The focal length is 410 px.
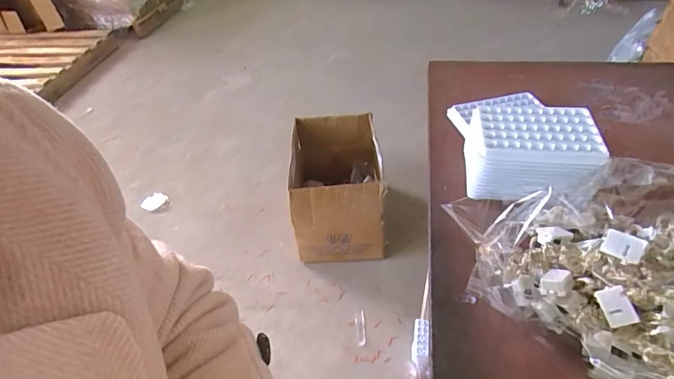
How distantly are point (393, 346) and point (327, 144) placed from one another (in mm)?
705

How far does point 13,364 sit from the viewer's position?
0.170m

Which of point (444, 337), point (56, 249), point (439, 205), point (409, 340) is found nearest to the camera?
point (56, 249)

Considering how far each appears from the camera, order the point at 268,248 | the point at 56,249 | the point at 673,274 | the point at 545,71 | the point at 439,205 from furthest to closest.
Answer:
the point at 268,248, the point at 545,71, the point at 439,205, the point at 673,274, the point at 56,249

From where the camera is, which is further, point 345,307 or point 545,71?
point 345,307

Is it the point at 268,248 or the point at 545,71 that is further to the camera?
the point at 268,248

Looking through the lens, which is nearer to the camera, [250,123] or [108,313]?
[108,313]

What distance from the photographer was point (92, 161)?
23.4 cm

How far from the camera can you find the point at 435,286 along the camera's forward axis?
0.399m

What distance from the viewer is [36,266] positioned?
0.646ft

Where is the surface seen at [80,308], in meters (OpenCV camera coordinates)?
(-0.129, 0.060, 0.205)

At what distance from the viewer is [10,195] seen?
194 millimetres

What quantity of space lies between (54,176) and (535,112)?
478 millimetres

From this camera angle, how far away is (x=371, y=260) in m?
1.284

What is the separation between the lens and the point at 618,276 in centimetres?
30.9

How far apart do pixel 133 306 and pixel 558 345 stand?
1.066 feet

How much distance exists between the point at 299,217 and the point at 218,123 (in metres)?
1.061

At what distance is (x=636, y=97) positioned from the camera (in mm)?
598

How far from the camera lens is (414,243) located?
136.1 centimetres

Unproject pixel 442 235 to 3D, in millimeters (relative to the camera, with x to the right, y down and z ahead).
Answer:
(115, 51, 447)

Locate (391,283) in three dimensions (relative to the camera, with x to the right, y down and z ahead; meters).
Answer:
(0.164, 0.281, 1.221)

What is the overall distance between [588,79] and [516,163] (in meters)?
0.334

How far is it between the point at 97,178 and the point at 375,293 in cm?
106.8
